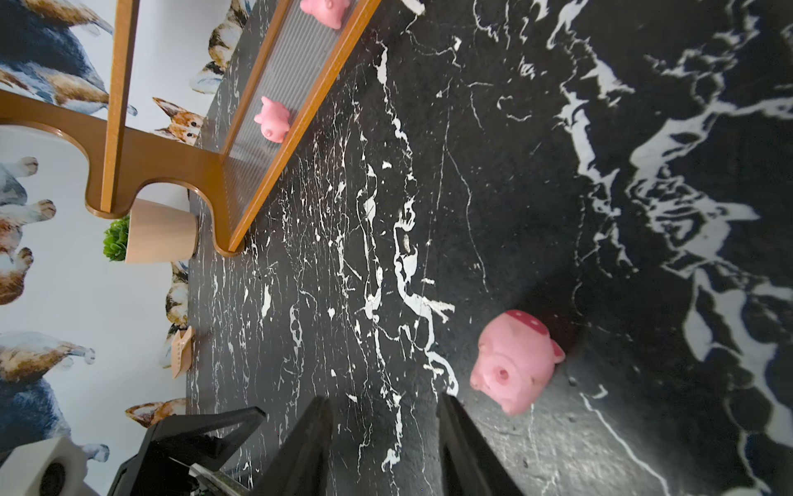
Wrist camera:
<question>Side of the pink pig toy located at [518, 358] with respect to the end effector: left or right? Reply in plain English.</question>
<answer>Right, judging by the image.</answer>
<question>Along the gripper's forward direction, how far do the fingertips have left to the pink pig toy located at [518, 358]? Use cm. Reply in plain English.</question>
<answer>2.3 cm forward.</answer>
